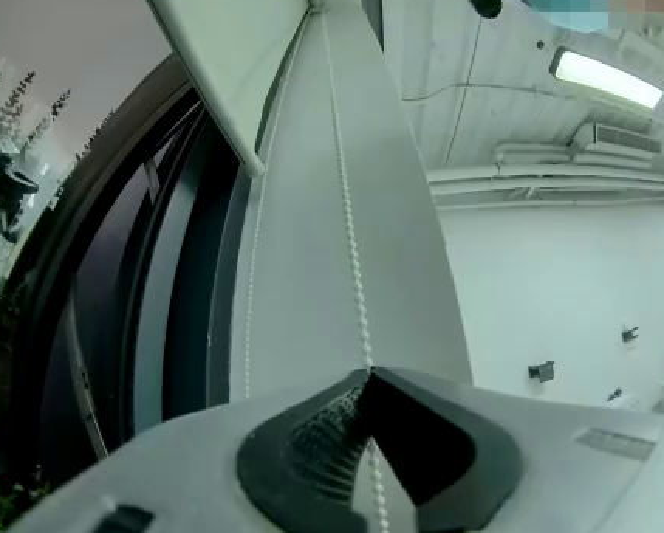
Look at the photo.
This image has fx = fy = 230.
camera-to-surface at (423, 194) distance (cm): 24.2
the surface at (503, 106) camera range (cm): 115.2
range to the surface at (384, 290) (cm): 21.3
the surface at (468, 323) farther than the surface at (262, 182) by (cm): 116.1
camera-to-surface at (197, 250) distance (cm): 22.5
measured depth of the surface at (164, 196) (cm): 20.9
